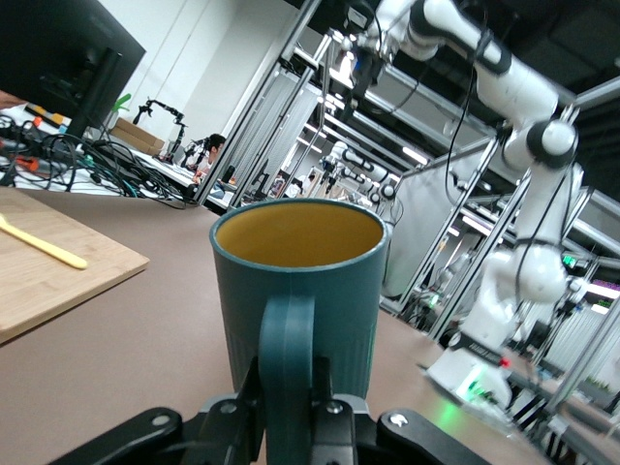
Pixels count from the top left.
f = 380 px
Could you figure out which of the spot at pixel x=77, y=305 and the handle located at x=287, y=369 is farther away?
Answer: The spot at pixel x=77, y=305.
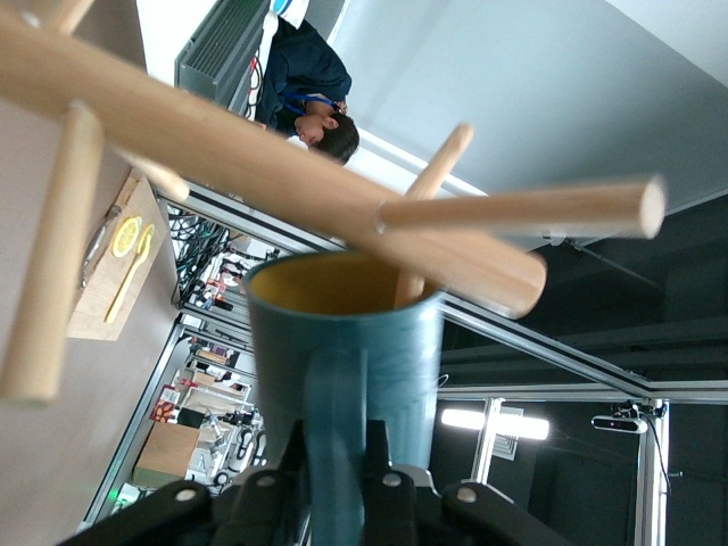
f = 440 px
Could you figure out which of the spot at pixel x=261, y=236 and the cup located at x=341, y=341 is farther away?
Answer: The spot at pixel x=261, y=236.
